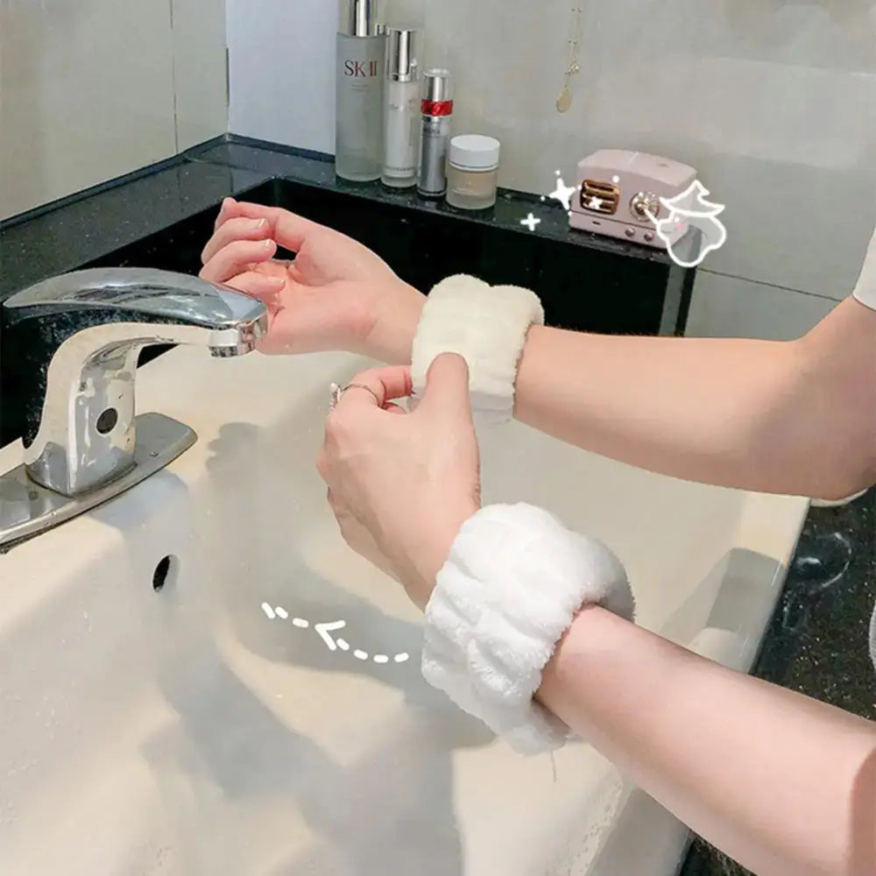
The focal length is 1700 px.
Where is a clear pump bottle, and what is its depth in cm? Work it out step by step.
Position in the image: (402, 111)
Endpoints: (400, 187), (402, 29)
Span in pixels = sqrt((402 - 400)**2 + (187 - 29)**2) = 158 px
Physical span ~ 15.2 cm
Depth = focal length * physical span / span in pixels = 1700 * 15.2 / 158 = 163.5 cm
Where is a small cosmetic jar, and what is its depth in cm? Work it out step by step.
Position in the image: (472, 172)
Endpoints: (469, 209), (476, 134)
Span in pixels = sqrt((476 - 469)**2 + (209 - 134)**2) = 75 px
Physical span ~ 7.2 cm
Depth = focal length * physical span / span in pixels = 1700 * 7.2 / 75 = 163.2 cm
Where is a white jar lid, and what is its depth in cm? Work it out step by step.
Position in the image: (475, 151)
Endpoints: (450, 151), (498, 153)
Span in pixels = sqrt((498 - 450)**2 + (153 - 151)**2) = 48 px
Physical span ~ 4.6 cm
Depth = focal length * physical span / span in pixels = 1700 * 4.6 / 48 = 162.9 cm
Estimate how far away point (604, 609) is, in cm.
110.9
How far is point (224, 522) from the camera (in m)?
1.426
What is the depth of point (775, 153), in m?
1.546
